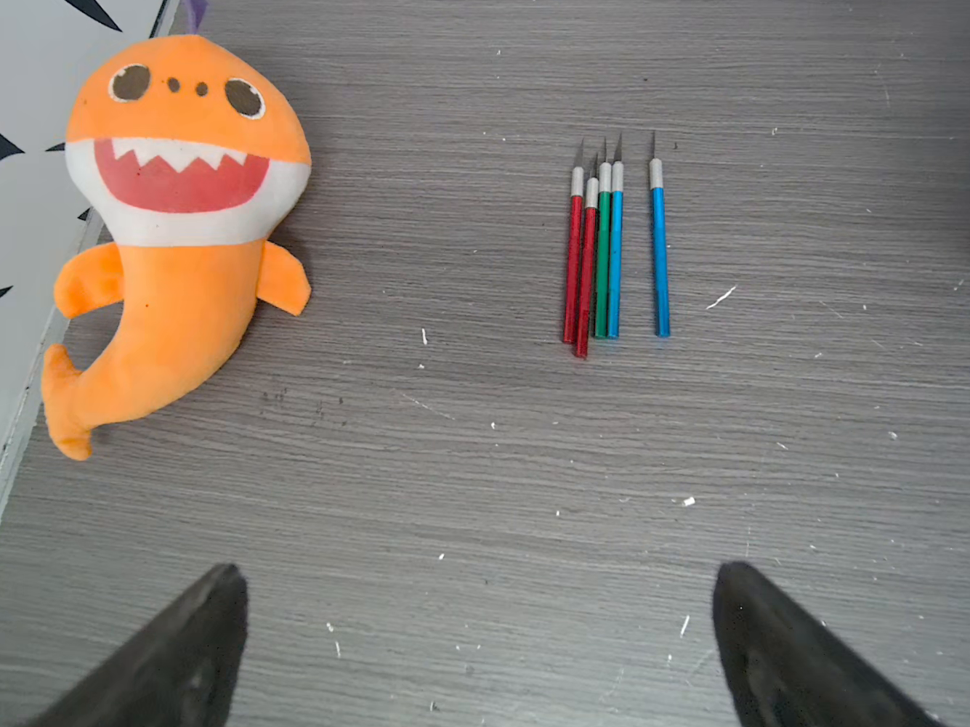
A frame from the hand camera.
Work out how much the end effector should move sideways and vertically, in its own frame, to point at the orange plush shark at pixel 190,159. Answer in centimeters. 15.1cm to the left, 4.2cm up
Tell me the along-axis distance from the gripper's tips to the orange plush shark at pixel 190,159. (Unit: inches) around 8.2in
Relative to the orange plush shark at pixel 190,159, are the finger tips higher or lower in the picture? lower
